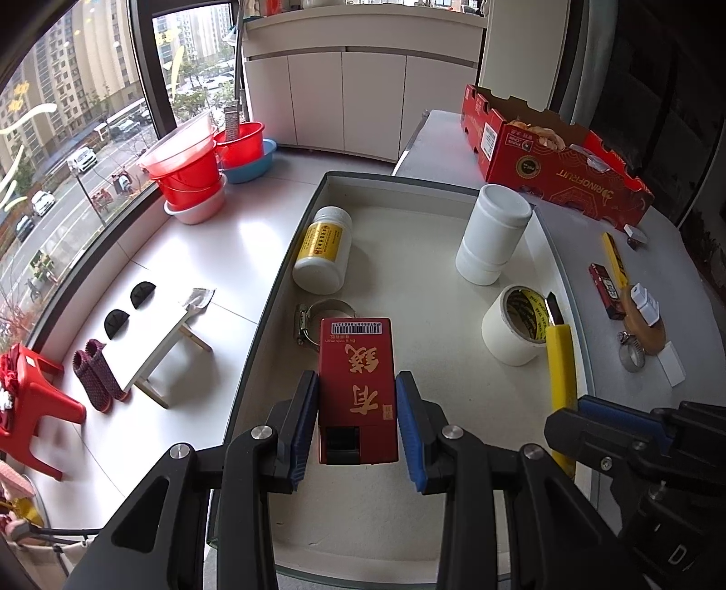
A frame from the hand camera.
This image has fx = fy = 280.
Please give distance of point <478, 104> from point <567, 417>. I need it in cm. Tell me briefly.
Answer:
Approximately 42.2 cm.
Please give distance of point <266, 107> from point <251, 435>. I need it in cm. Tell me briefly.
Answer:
Approximately 162.9 cm.
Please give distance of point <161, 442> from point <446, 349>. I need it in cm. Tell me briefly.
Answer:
Approximately 82.6 cm.
